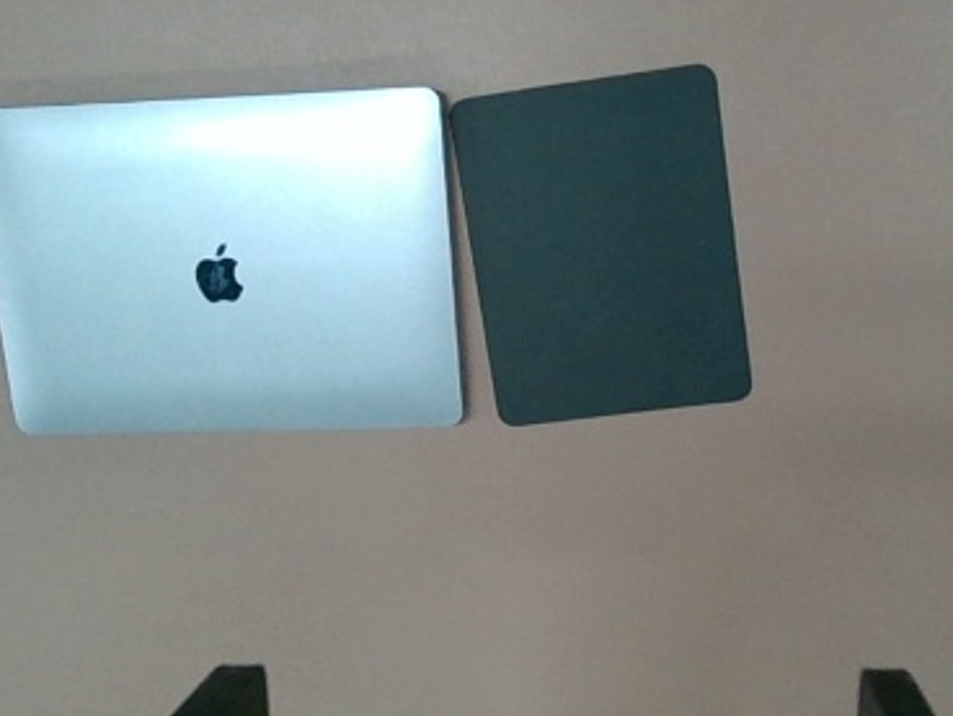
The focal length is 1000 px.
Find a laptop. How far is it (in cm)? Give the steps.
Pixel: (218, 264)
Edge pixels: (207, 98), (224, 431)
Span in the image = sqrt((224 - 207)^2 + (431 - 98)^2) = 333 px
Actual span: about 21.3 cm
Distance from the camera = focal length * actual span / span in the image = 1000 * 21.3 / 333 = 64.0 cm
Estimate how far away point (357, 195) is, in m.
0.617
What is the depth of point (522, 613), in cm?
67.4
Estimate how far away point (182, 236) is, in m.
0.630
